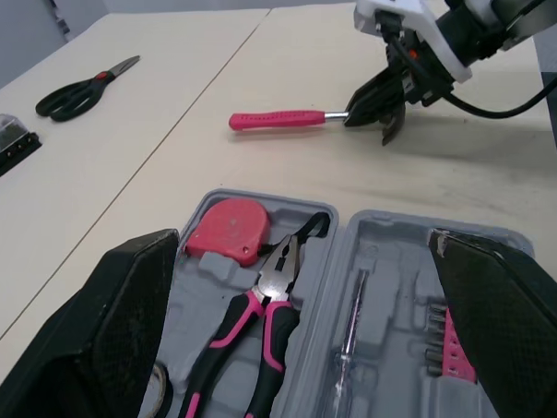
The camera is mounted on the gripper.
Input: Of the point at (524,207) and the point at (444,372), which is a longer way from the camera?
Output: The point at (524,207).
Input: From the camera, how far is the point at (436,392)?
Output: About 19.4 cm.
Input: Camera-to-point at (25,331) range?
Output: About 27.8 cm.
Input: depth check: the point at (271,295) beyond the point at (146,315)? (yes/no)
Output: Yes.
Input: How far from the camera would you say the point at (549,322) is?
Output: About 6.1 cm.
